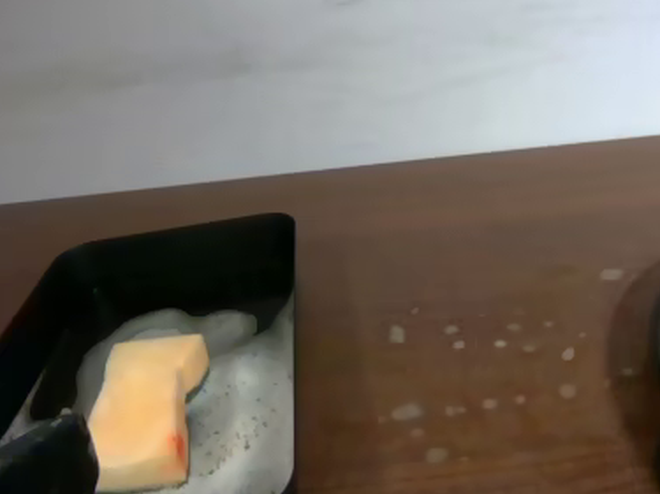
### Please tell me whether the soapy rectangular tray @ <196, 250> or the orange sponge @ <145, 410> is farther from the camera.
the soapy rectangular tray

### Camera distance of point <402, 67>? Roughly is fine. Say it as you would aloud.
fifty-six centimetres

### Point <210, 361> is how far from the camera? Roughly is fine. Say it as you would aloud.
thirty-seven centimetres

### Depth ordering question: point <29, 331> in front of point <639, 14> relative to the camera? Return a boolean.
true

